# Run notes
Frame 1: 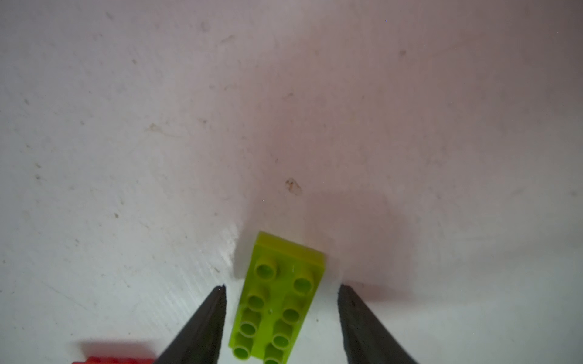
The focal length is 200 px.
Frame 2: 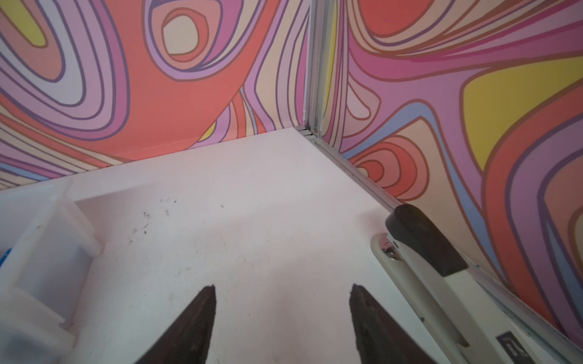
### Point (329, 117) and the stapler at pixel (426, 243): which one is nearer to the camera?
Between point (329, 117) and the stapler at pixel (426, 243), the lens is nearest to the stapler at pixel (426, 243).

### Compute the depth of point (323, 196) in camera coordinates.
Seen from the camera, point (323, 196) lies at a depth of 30.2 cm.

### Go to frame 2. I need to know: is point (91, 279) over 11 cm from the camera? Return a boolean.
True

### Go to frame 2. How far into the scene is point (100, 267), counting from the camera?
From where the picture was taken, point (100, 267) is about 22.1 cm away.

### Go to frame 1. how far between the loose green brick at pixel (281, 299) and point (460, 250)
The actual distance between the loose green brick at pixel (281, 299) and point (460, 250) is close to 7.7 cm.

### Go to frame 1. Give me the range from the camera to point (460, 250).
Measured from the camera, point (460, 250) is 8.4 cm away.

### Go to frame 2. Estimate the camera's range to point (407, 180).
Measured from the camera, point (407, 180) is 33.1 cm away.

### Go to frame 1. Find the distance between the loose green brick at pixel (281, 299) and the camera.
Along the camera's viewing axis, the loose green brick at pixel (281, 299) is 9.1 cm out.

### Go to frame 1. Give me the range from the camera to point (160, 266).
The camera is separated from point (160, 266) by 10.9 cm.

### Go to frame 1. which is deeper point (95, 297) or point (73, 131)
From the camera's viewpoint, the farther of point (95, 297) and point (73, 131) is point (95, 297).

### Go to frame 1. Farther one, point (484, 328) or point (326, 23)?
Between point (484, 328) and point (326, 23), the greater distance from the camera belongs to point (484, 328).

